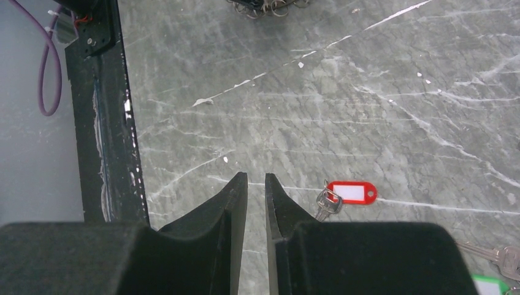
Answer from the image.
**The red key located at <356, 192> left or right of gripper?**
right

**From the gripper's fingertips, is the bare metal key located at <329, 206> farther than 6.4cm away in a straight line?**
yep

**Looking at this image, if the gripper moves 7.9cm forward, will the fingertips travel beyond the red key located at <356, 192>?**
yep

